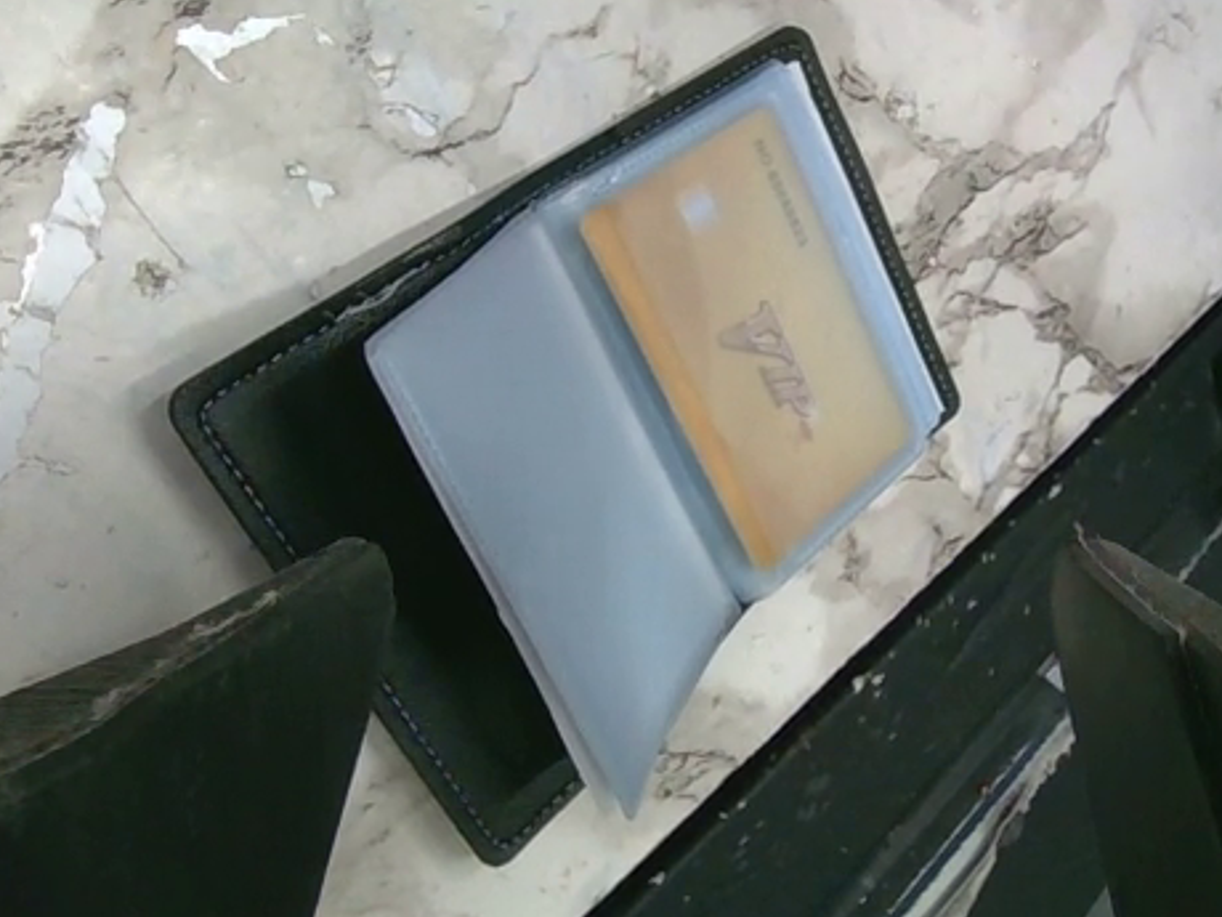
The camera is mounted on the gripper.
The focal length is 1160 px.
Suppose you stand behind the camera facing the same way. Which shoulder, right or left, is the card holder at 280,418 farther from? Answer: right
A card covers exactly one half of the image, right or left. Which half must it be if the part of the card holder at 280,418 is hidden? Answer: left
